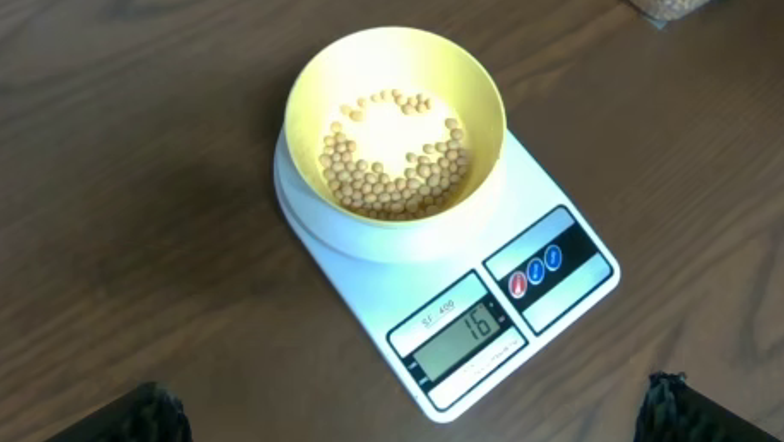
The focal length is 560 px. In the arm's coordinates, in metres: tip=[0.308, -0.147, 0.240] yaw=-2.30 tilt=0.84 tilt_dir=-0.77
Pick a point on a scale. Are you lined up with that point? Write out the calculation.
Scale: at (463, 312)
Where the gripper would land if lowered straight down: (390, 437)
Error right in the image ≈ 0.041 m
Error up in the image ≈ 0.070 m
Image right, in the arm's axes = (cos(yaw), sin(yaw)) = (cos(-2.30), sin(-2.30)) = (-0.666, -0.746)
Image up, in the arm's axes = (-sin(yaw), cos(yaw)) = (0.746, -0.666)
Move = error right * image right + error up * image up = 0.041 * (-0.666, -0.746) + 0.070 * (0.746, -0.666) = (0.025, -0.077) m
Goal = tip + move = (0.308, -0.147) + (0.025, -0.077) = (0.333, -0.224) m
Length of the move = sqrt(0.025^2 + (-0.077)^2) = 0.081 m
Lined up (within 0.02 m)? 0.081 >= 0.02, so no
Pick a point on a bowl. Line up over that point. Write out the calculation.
Bowl: at (389, 57)
Where the gripper would land if lowered straight down: (390, 437)
Error right in the image ≈ -0.008 m
Error up in the image ≈ 0.210 m
Image right, in the arm's axes = (cos(yaw), sin(yaw)) = (cos(-2.30), sin(-2.30)) = (-0.666, -0.746)
Image up, in the arm's axes = (-sin(yaw), cos(yaw)) = (0.746, -0.666)
Move = error right * image right + error up * image up = -0.008 * (-0.666, -0.746) + 0.210 * (0.746, -0.666) = (0.162, -0.134) m
Goal = tip + move = (0.308, -0.147) + (0.162, -0.134) = (0.470, -0.281) m
Length of the move = sqrt(0.162^2 + (-0.134)^2) = 0.210 m
Lined up to begin with (within 0.02 m)? 0.210 >= 0.02, so no
